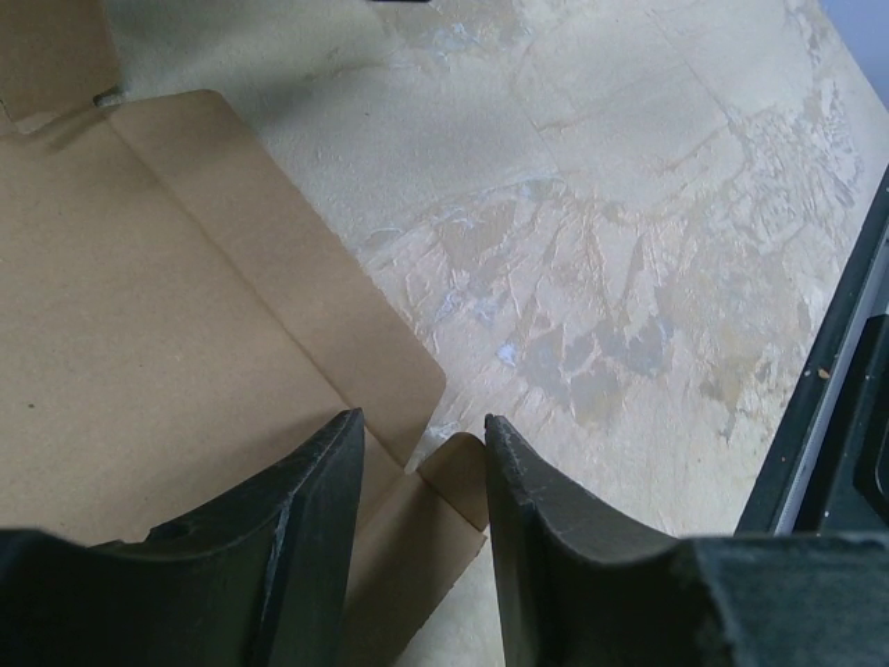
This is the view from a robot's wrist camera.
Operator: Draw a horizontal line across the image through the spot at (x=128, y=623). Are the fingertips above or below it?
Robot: The fingertips appear above the spot at (x=128, y=623) in the image.
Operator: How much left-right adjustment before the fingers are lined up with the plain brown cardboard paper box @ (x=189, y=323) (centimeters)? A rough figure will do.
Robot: Close to 6 centimeters to the left.
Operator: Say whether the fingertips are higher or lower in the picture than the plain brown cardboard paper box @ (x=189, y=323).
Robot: The fingertips are lower in the picture.
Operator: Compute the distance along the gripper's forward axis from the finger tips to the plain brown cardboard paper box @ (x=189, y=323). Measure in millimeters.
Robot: 16 millimeters ahead.
